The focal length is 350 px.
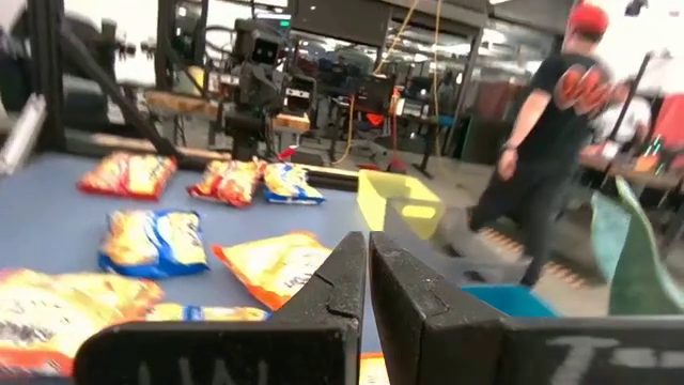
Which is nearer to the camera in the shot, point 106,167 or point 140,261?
point 140,261

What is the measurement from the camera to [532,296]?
0.376m

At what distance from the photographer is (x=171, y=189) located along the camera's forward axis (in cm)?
61.4

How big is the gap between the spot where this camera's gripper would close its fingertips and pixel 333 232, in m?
0.452

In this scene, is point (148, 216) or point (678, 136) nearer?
point (148, 216)

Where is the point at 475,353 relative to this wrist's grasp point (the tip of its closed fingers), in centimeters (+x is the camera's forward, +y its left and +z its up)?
(-6.5, -0.7, -0.3)

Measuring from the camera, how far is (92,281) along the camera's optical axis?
0.296m

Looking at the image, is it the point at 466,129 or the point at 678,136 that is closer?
the point at 678,136

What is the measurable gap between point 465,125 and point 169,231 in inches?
185.19

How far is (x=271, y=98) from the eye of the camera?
0.522m

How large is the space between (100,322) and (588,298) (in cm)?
261.8

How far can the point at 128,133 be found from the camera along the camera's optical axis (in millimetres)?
1646

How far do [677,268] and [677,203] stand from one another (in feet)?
1.893

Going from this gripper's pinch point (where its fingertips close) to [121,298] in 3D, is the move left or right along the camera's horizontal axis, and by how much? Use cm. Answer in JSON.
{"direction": "left", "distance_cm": 19.4}

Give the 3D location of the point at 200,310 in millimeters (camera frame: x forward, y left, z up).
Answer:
(298, 120, -104)

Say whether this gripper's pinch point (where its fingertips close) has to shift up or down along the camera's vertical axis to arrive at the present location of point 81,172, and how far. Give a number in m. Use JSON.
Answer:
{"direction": "up", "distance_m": 0.049}

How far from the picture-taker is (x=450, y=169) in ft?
15.278

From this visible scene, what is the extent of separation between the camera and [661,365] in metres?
0.036

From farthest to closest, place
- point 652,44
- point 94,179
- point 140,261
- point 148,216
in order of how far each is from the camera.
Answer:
point 652,44 → point 94,179 → point 148,216 → point 140,261

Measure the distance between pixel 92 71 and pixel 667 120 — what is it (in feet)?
12.578

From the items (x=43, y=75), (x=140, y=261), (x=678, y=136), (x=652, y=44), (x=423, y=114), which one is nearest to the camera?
(x=140, y=261)

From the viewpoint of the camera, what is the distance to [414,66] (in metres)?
4.225

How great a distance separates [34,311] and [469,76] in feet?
15.889

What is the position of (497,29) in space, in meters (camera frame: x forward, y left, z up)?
(4.319, -1.971, 2.011)

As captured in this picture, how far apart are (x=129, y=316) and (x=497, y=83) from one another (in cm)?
505.3

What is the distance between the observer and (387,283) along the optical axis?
82 mm

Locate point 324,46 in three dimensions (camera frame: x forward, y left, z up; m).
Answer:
(3.657, 0.167, 1.512)
